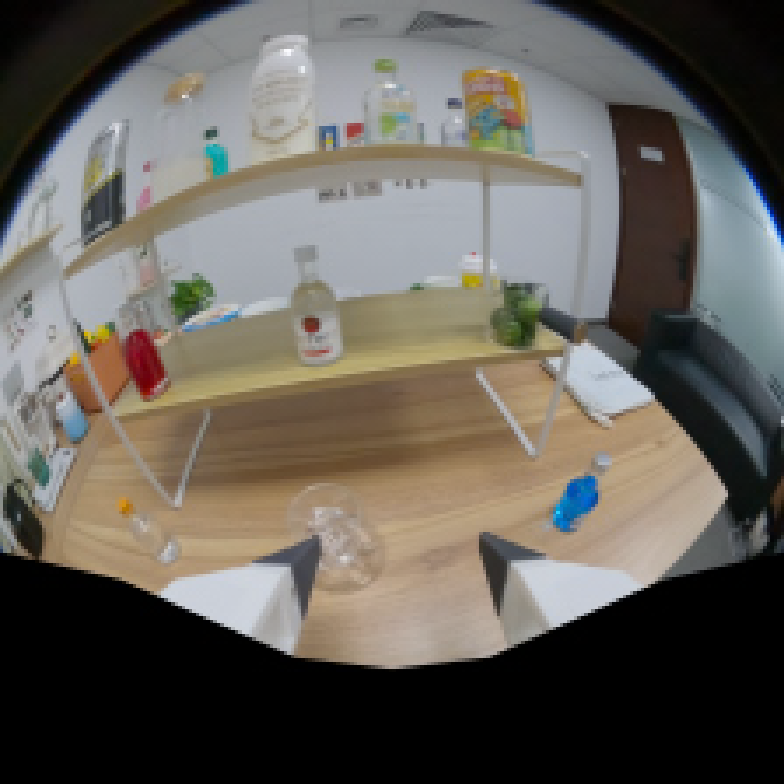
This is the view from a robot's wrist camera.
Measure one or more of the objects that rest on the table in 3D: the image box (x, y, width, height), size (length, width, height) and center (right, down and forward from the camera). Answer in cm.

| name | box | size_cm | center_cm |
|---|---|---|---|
| blue liquid bottle | [553, 452, 59, 80] | [3.0, 3.0, 10.1] | [18.4, 10.5, 24.5] |

